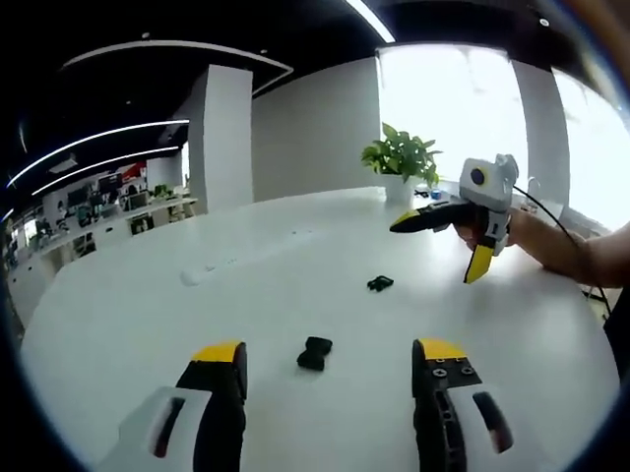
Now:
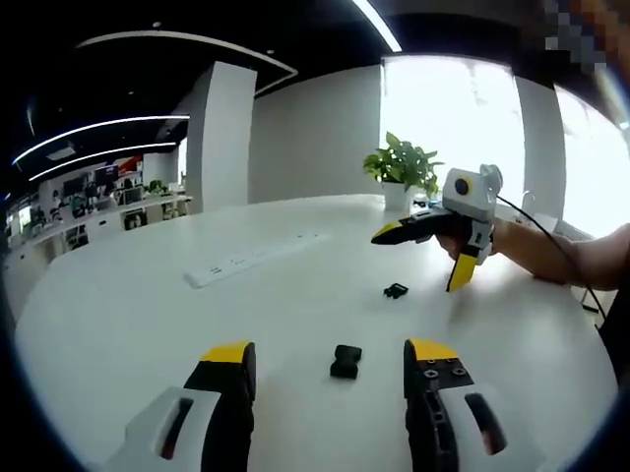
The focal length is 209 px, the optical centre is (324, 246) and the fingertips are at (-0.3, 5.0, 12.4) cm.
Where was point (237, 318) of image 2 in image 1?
[229, 316]
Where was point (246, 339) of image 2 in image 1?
[237, 339]
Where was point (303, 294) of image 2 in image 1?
[295, 290]
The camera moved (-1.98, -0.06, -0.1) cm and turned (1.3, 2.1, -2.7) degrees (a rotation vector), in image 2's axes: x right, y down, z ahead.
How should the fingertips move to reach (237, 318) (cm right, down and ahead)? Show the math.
Same point in image 1: (229, 316)
Lens distortion: too large to triangulate
Estimated depth ≈ 17.2 cm
Right of the camera ≈ -8.0 cm
Down from the camera ≈ 6.6 cm
Offset = (right, down, depth) - fingertips = (-8.0, 6.6, 17.2) - (-0.3, 5.0, 12.4) = (-7.7, 1.6, 4.8) cm
Between the fingers? no
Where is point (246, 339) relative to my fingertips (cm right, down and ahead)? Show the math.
Same point in image 1: (237, 339)
Lens distortion: too large to triangulate
Estimated depth ≈ 14.8 cm
Right of the camera ≈ -6.3 cm
Down from the camera ≈ 7.6 cm
Offset = (right, down, depth) - fingertips = (-6.3, 7.6, 14.8) - (-0.3, 5.0, 12.4) = (-6.0, 2.6, 2.4) cm
Between the fingers? no
